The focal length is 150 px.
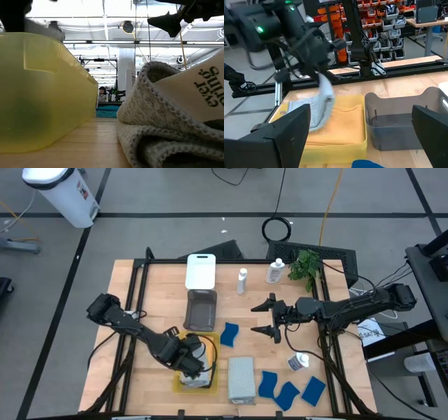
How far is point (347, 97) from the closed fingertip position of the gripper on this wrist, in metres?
0.346

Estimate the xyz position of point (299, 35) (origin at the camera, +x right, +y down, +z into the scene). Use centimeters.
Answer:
(-7.4, -9.7, 30.9)

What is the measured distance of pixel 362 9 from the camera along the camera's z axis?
209.3 cm

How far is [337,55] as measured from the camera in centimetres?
275.0

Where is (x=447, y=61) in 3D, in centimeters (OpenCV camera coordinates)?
(48.8, -9.9, 61.5)

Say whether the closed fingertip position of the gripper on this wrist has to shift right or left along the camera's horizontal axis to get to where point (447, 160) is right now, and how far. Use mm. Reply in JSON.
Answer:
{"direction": "right", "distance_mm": 35}

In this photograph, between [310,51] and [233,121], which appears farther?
[233,121]

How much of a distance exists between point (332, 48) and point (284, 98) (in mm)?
390

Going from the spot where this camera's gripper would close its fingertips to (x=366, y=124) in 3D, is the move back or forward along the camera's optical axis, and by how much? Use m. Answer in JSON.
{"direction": "forward", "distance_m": 0.220}

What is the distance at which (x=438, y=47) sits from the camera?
3047mm

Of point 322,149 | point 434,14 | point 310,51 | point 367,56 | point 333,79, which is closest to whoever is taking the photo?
point 310,51

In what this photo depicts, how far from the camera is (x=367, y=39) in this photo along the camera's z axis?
0.583m

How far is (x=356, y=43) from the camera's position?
0.568 m

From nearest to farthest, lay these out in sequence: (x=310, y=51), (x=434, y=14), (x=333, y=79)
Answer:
(x=310, y=51), (x=333, y=79), (x=434, y=14)

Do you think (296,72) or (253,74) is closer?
(296,72)

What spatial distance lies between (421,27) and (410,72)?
3.833 m

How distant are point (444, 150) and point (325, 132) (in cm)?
32.1

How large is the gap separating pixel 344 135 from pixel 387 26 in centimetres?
201.0

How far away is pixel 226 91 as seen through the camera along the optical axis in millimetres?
2991

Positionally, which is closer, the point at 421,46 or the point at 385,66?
the point at 385,66

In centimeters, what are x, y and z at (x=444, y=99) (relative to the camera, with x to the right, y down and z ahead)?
(26.8, 3.8, 34.9)

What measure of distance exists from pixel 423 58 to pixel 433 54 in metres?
2.543

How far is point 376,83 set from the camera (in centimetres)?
61.6

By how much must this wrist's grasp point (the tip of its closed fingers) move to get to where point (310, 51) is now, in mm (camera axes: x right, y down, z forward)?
(-65, -81, 179)

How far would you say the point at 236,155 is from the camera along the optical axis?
0.145 feet

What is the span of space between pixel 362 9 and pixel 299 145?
2.313 m

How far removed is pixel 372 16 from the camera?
82.50 inches
